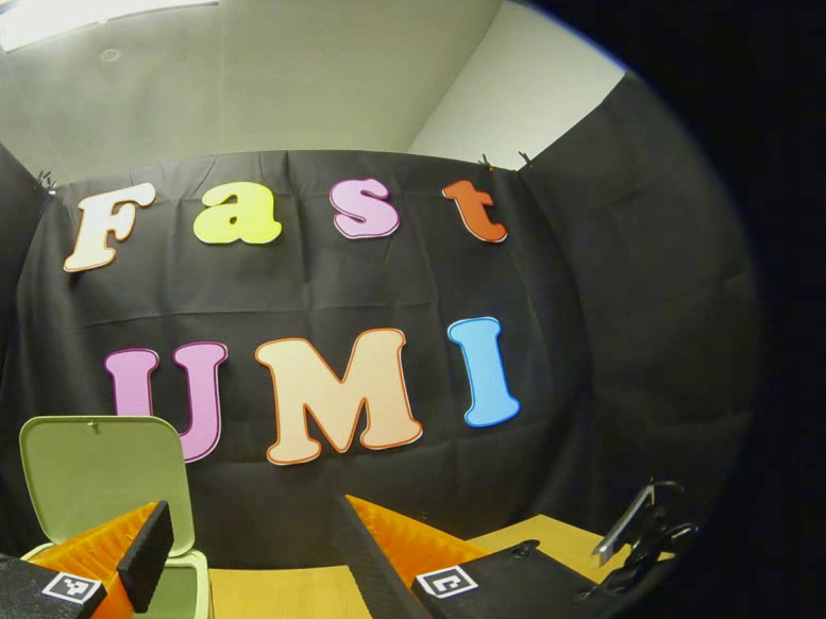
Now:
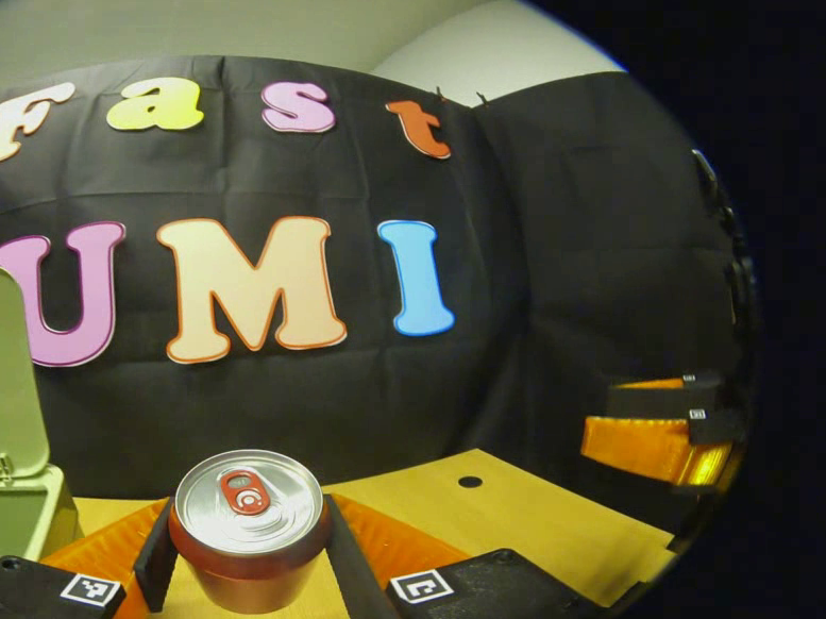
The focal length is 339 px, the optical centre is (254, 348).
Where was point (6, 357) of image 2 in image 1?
[164, 480]
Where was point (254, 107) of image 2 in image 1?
[325, 213]
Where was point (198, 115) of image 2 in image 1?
[276, 226]
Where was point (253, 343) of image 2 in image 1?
[341, 446]
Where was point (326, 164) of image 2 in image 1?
[397, 270]
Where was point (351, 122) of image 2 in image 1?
[413, 218]
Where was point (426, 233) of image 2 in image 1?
[491, 327]
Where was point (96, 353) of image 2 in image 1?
[204, 454]
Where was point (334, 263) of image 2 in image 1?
[409, 369]
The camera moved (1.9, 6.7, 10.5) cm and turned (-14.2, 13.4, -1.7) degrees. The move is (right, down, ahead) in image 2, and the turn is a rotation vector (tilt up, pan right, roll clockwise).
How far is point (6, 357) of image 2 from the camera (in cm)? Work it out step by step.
Match in image 1: (164, 480)
Lens distortion: too large to triangulate
Depth ≈ 21.2 cm
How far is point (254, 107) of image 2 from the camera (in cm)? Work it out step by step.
Match in image 1: (325, 213)
Lens distortion: too large to triangulate
Depth ≈ 61.7 cm
